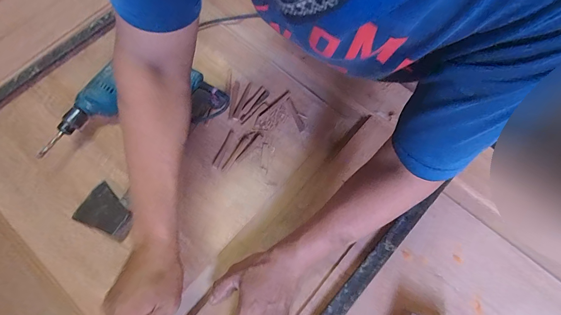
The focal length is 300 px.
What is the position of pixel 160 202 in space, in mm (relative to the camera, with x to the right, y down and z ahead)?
(-158, 59, 400)

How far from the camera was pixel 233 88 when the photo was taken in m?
0.637

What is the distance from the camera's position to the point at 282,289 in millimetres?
473

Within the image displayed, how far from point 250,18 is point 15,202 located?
1.937 ft

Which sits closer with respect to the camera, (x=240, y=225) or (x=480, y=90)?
(x=480, y=90)

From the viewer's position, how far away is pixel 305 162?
0.589m

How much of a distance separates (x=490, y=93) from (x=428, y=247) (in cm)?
37.2

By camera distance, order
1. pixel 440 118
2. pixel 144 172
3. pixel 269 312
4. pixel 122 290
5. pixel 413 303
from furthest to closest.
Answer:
pixel 413 303, pixel 269 312, pixel 144 172, pixel 122 290, pixel 440 118

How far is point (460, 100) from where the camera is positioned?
0.923 ft

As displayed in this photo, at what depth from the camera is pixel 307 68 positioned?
0.651m

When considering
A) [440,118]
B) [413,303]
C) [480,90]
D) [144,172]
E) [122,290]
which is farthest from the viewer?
[413,303]

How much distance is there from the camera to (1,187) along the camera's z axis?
0.570m

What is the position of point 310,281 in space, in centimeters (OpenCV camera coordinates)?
(5.1, 21.4, 52.7)

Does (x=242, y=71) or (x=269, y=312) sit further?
(x=242, y=71)

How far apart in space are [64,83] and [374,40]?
640mm

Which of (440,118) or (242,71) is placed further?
(242,71)

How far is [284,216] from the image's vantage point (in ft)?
1.807

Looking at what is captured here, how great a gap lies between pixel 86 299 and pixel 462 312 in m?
0.625

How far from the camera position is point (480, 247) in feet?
1.787

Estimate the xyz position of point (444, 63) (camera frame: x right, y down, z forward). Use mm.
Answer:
(152, -87, 281)

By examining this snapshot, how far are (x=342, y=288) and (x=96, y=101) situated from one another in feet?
1.767

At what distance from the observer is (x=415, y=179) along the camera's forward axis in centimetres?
37.0

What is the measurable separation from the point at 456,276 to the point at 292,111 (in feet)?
1.386
